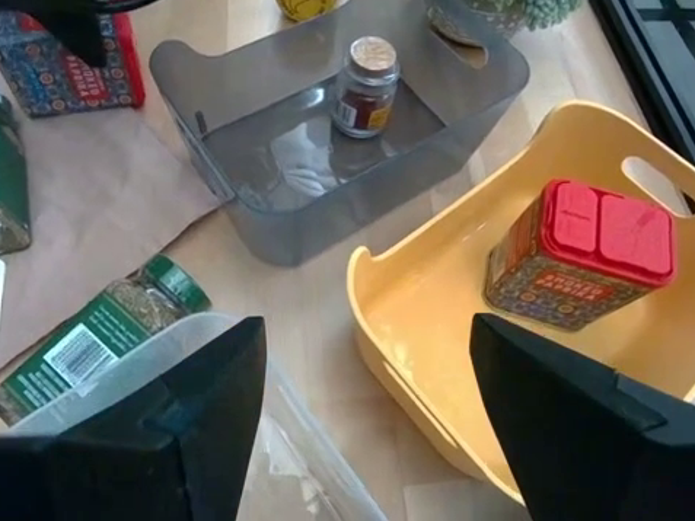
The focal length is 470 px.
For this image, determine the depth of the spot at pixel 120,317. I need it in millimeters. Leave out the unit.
234

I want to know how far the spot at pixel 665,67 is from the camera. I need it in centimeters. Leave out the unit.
39.7

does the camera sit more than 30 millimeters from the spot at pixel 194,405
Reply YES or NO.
YES

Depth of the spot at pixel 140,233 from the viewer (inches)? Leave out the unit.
11.6

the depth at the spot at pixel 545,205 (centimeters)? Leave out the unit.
24.3

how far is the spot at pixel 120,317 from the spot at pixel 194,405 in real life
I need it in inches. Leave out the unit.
7.7

